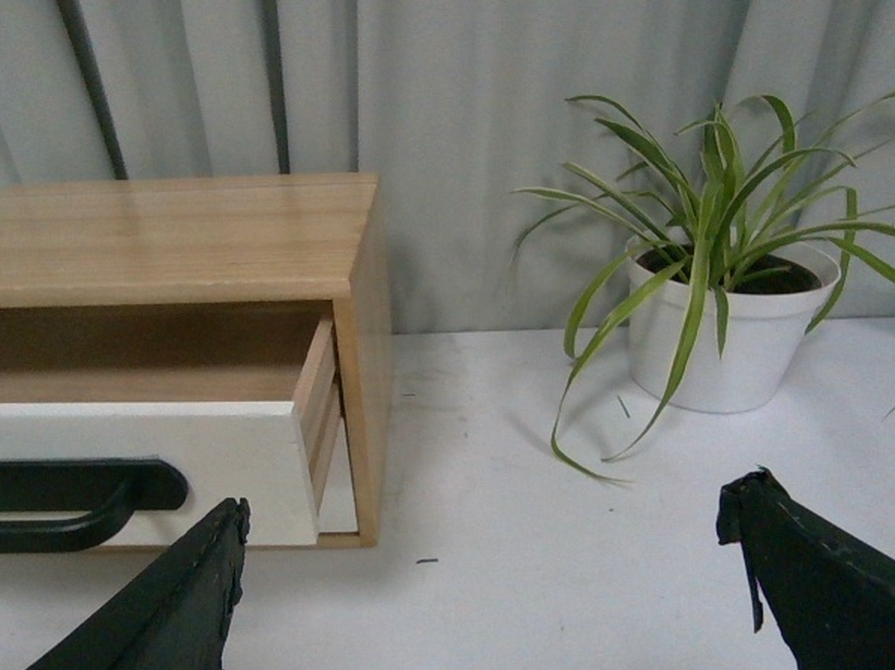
Identify the one nearer the gripper fingertips: the drawer @ (221, 390) or the handle @ (110, 487).
A. the drawer B. the handle
Answer: B
